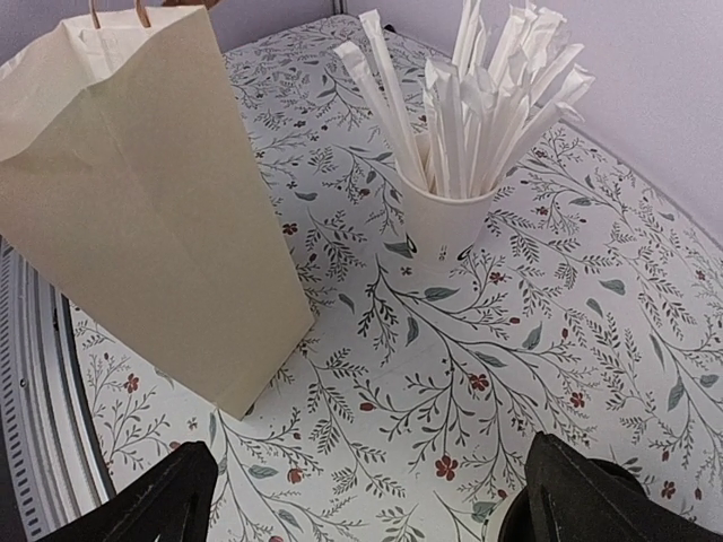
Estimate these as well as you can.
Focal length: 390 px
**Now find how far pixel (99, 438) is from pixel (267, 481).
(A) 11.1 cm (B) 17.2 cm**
B

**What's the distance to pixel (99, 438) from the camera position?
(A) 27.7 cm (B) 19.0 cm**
A

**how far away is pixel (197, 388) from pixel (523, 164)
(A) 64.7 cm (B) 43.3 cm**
B

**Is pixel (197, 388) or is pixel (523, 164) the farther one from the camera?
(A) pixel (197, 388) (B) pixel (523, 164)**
B

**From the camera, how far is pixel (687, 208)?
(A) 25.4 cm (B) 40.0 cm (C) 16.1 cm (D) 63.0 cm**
B

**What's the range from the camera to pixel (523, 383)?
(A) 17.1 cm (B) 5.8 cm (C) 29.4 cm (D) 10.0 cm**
C

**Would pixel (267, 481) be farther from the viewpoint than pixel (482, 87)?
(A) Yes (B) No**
A

